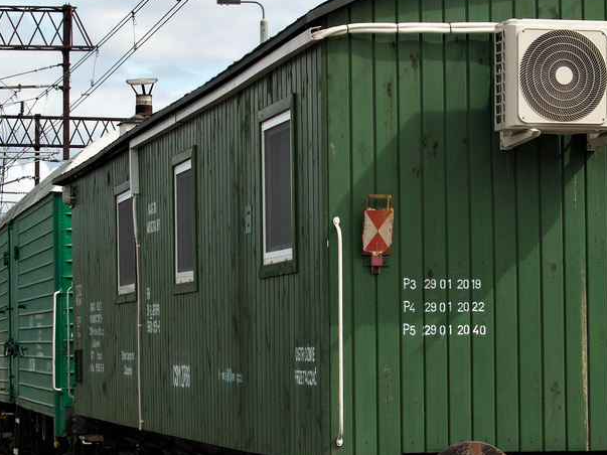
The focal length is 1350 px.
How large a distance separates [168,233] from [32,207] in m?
7.42

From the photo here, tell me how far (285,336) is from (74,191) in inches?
302

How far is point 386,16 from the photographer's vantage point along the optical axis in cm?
688

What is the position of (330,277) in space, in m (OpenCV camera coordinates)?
(0.14, 0.25, 6.72)

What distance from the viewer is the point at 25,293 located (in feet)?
58.4

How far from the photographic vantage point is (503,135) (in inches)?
269

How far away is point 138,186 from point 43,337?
5463 millimetres

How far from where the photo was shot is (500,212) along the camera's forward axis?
6911 mm

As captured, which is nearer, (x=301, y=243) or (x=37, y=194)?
(x=301, y=243)

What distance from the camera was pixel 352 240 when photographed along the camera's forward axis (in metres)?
6.73

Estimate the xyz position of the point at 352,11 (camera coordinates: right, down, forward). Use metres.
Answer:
(0.25, -1.10, 6.85)

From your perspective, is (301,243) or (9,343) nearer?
(301,243)

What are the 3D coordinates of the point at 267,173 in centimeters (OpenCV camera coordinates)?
(-21, -32, 791)

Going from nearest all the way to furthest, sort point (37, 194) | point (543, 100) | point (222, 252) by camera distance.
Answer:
1. point (543, 100)
2. point (222, 252)
3. point (37, 194)

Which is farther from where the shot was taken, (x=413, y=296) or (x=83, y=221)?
(x=83, y=221)

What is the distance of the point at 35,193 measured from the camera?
1710cm

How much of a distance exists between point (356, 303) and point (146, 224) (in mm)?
4661

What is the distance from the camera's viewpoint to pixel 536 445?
6.90 metres

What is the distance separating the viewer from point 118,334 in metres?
12.2

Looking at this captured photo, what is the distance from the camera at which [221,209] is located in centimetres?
895

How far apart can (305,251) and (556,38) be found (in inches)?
66.4

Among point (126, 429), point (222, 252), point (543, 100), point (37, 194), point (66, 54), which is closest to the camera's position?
point (543, 100)

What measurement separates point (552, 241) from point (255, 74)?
2.14 metres
